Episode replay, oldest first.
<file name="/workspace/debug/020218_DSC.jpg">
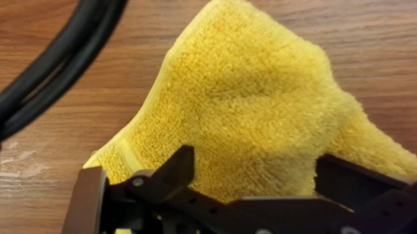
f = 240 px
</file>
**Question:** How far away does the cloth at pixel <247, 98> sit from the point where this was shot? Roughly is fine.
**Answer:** 14 centimeters.

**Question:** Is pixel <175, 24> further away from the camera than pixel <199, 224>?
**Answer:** Yes.

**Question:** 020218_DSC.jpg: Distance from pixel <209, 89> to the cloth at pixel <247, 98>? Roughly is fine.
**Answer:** 2 centimeters.

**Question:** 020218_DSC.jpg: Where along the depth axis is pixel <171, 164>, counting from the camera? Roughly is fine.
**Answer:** 12 centimeters.

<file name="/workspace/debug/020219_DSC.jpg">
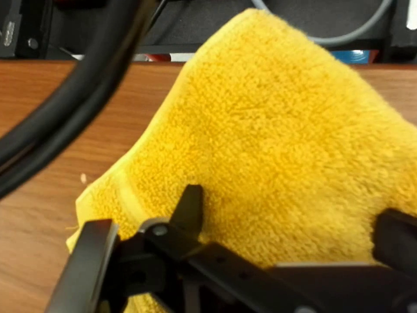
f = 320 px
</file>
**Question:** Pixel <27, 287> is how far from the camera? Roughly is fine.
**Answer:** 21 centimeters.

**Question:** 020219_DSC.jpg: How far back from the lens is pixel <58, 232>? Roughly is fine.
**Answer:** 21 centimeters.

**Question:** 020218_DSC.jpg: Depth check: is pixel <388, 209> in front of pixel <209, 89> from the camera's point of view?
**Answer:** Yes.

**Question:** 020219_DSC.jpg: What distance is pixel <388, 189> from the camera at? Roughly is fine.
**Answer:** 13 centimeters.

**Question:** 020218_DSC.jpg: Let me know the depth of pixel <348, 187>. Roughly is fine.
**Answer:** 12 centimeters.

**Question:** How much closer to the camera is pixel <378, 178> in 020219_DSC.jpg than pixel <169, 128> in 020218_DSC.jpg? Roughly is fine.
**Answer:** 2 centimeters.

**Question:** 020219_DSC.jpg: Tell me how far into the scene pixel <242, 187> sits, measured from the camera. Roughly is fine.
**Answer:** 14 centimeters.

